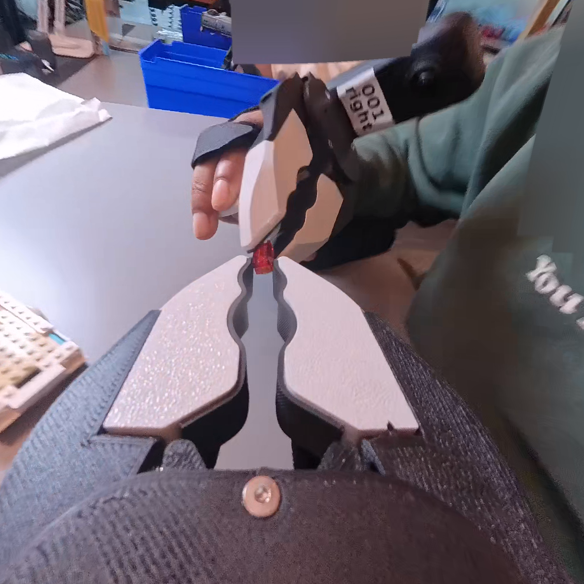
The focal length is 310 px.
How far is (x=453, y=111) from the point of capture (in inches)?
13.14

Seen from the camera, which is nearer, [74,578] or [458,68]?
[74,578]

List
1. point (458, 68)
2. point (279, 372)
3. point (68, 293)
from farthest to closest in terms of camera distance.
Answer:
point (68, 293) → point (458, 68) → point (279, 372)

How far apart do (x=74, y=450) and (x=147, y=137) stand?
1.789 ft

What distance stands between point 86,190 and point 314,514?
42.6cm

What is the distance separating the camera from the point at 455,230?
29.4cm

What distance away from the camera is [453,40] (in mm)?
164

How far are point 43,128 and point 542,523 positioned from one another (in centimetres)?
64.0

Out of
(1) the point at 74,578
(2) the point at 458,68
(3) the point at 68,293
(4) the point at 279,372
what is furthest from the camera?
(3) the point at 68,293

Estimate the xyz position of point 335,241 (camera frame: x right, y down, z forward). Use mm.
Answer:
(47, -57, 358)

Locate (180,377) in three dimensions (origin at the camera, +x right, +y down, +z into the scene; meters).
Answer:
(-0.027, 0.020, 0.073)

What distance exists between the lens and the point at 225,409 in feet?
0.226

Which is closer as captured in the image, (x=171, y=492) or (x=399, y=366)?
(x=171, y=492)

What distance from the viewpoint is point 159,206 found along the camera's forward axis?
1.196 feet

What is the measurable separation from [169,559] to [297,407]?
3.4 cm

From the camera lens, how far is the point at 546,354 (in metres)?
0.214

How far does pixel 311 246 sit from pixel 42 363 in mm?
187

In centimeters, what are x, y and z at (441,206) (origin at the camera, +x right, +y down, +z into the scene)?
(17.0, -9.9, 37.7)

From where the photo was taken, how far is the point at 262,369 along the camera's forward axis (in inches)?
9.86

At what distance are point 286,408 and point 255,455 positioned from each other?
15.8 cm

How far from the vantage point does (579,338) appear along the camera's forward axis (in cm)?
20.2

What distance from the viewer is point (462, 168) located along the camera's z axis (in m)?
0.335

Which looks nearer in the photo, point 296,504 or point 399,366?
point 296,504
